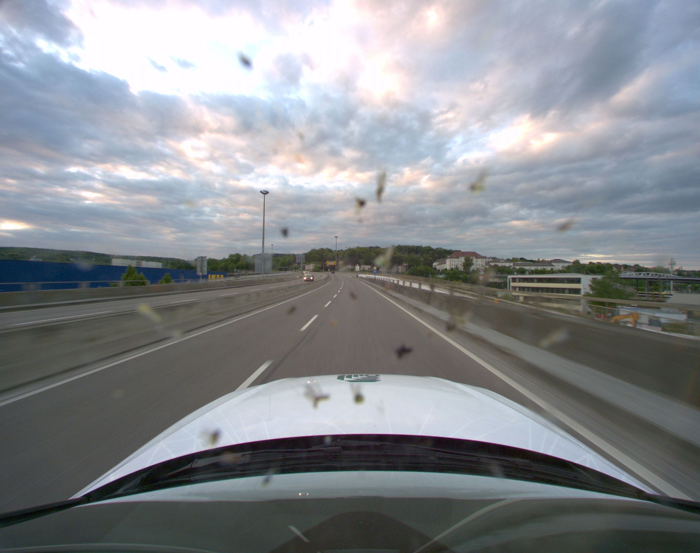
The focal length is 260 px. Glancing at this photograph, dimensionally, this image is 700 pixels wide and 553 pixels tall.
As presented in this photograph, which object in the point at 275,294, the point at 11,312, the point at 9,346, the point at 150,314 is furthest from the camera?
the point at 275,294

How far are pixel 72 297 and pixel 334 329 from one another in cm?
1561

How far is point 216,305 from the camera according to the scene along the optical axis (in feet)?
34.7

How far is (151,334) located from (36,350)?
6.72 feet

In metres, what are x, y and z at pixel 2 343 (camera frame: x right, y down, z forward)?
(-5.59, 1.07, 4.16)

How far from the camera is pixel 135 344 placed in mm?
5795

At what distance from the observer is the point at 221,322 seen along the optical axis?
906 cm

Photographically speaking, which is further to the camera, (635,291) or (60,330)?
(635,291)

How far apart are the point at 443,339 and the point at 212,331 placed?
628 cm

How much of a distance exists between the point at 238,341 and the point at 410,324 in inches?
194

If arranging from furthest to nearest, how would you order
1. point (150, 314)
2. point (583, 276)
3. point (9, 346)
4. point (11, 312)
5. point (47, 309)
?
1. point (583, 276)
2. point (47, 309)
3. point (11, 312)
4. point (150, 314)
5. point (9, 346)

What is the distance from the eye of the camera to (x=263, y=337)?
6.66 metres

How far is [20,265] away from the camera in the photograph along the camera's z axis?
1695 inches

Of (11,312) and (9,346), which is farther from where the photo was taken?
(11,312)

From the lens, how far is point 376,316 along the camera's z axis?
976 centimetres

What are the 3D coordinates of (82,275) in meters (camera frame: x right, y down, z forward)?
(-56.40, 0.01, 54.20)

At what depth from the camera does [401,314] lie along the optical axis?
33.4ft

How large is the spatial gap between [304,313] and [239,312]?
2.77 m

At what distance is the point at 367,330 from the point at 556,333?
423cm

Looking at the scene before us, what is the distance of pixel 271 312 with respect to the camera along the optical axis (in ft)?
38.0

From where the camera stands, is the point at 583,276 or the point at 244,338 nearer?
the point at 244,338

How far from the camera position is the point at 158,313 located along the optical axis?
7.46m

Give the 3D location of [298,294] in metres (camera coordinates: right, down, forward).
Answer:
(-4.82, 1.68, 22.15)
